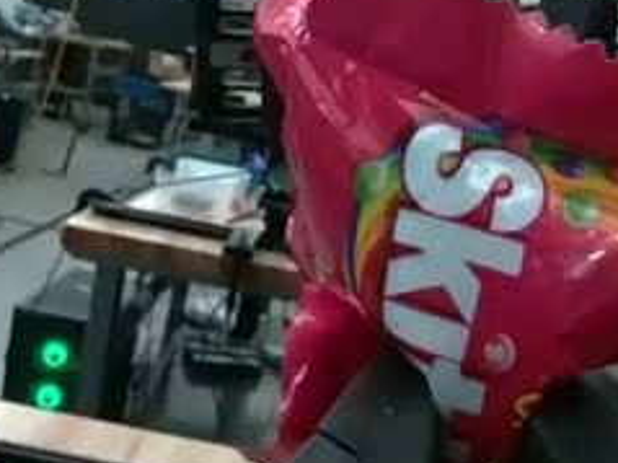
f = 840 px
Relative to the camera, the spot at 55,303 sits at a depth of 2178 mm.
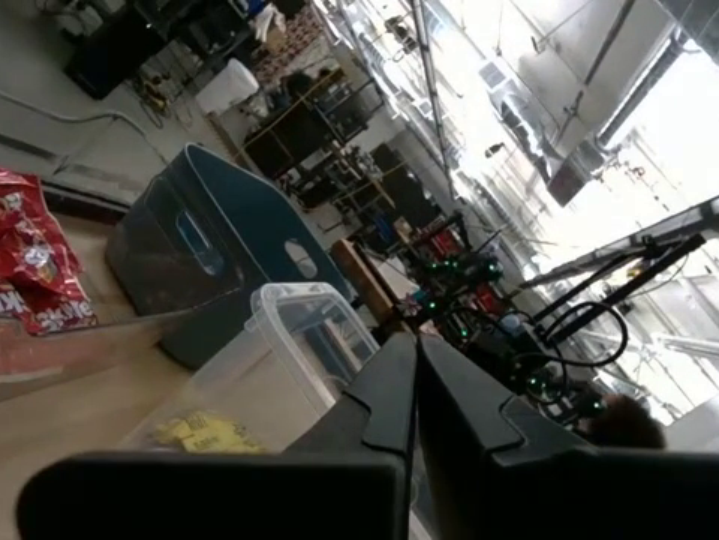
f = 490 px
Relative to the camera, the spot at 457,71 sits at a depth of 5052 mm.
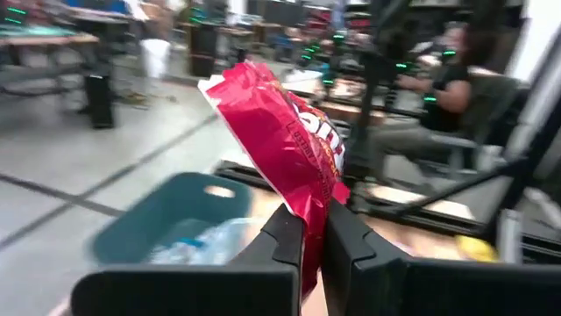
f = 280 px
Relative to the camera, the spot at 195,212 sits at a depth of 632 mm.
